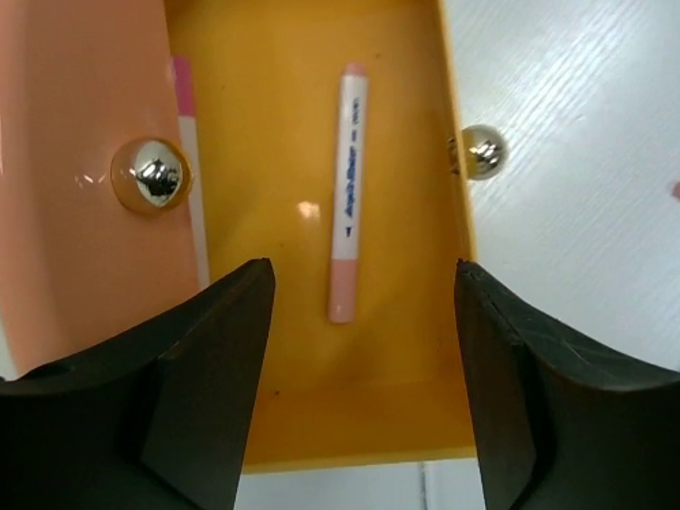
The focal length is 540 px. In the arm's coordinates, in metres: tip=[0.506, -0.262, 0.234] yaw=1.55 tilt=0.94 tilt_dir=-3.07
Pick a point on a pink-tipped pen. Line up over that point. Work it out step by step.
Pink-tipped pen: at (346, 192)
Spot straight below the gripper: (395, 259)
Gap right in the picture ≈ -0.023 m
Gap up in the picture ≈ 0.033 m
Picture right, in the arm's axes = (cos(yaw), sin(yaw)) = (cos(1.55), sin(1.55)) = (0.021, 1.000)
Picture up, in the arm's axes = (-sin(yaw), cos(yaw)) = (-1.000, 0.021)
Move = gap right × picture right + gap up × picture up = -0.023 × (0.021, 1.000) + 0.033 × (-1.000, 0.021) = (-0.033, -0.022) m
Target = tip + move = (0.506, -0.262) + (-0.033, -0.022) = (0.473, -0.284) m
Length of the move = √((-0.033)² + (-0.022)²) = 0.040 m
Lined up to begin with (within 0.02 m)? 0.040 ≥ 0.02, so no
